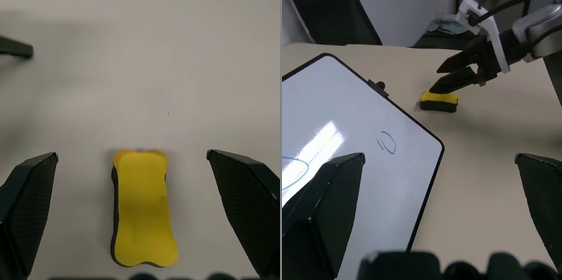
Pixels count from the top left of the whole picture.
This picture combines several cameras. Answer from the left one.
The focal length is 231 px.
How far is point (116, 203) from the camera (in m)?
0.157
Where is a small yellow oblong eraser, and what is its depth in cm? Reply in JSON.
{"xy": [143, 205], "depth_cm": 15.0}
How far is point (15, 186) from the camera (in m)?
0.068
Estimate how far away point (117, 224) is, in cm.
14.7
